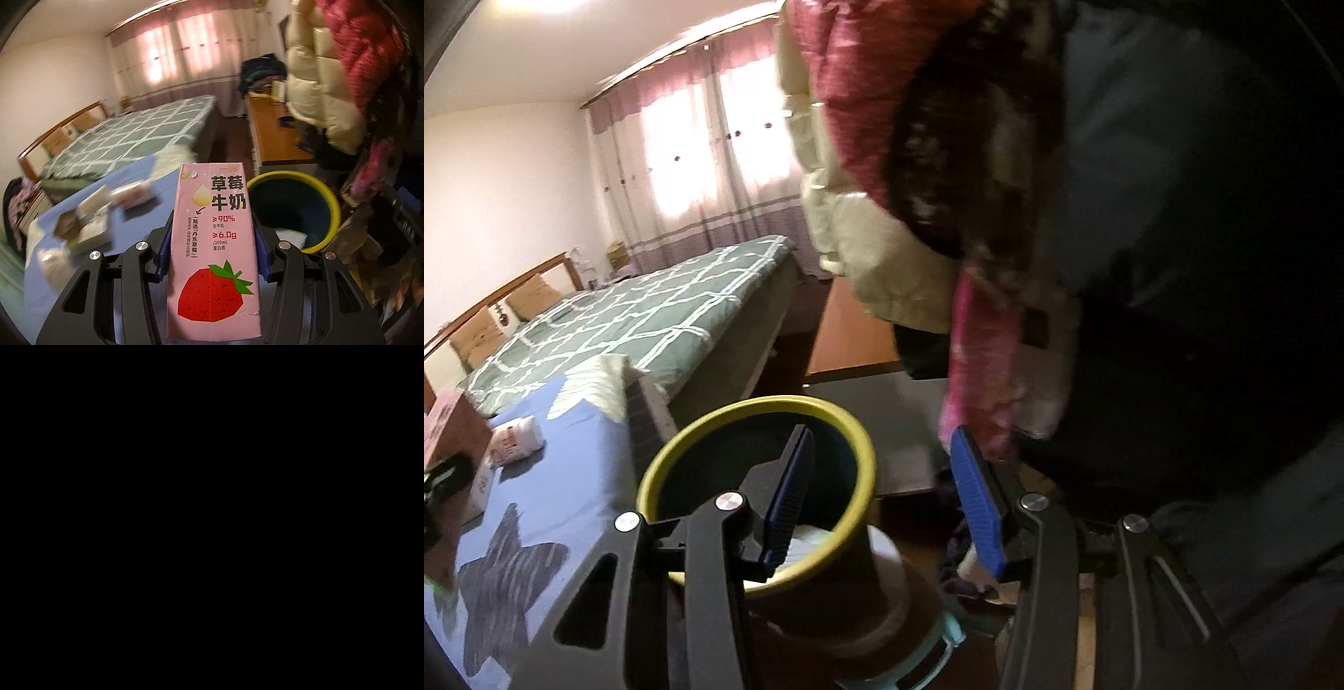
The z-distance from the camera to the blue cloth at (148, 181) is 1.0 ft.
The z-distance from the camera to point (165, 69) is 8.3 ft.
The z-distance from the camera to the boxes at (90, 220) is 0.8 ft.
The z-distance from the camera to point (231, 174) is 0.4 ft.
